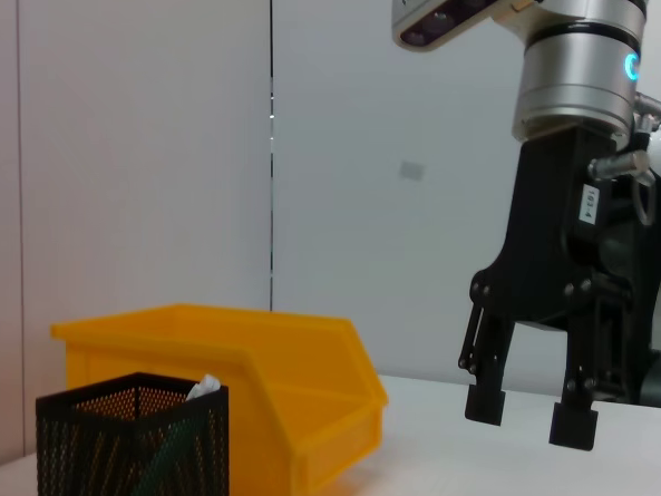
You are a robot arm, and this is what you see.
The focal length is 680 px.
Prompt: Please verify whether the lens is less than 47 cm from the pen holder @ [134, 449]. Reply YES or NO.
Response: YES

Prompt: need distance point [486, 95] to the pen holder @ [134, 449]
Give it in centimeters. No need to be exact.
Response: around 64 cm

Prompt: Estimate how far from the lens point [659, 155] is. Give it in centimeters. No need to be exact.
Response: around 221 cm

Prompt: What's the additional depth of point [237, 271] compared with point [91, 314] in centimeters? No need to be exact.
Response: around 22 cm

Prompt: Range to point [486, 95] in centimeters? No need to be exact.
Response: around 82 cm

